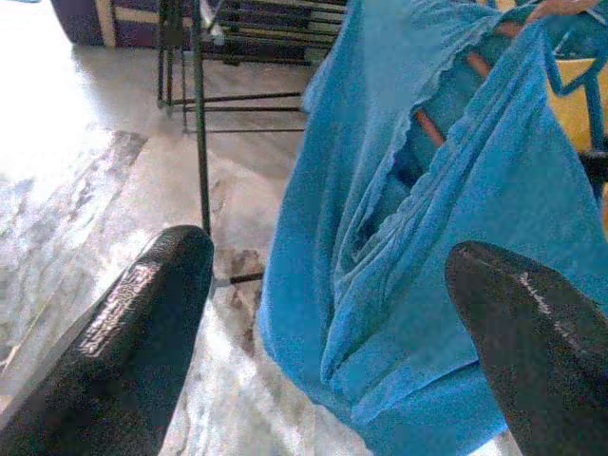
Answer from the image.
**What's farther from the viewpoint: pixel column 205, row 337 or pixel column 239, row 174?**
pixel column 239, row 174

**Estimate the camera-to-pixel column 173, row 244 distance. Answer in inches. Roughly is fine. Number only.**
3

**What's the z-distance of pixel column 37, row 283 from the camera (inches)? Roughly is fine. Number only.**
32

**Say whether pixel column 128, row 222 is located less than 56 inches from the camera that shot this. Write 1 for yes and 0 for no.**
1

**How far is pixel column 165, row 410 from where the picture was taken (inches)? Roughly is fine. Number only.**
3

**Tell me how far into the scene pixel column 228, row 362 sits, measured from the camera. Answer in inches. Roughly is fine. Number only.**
31

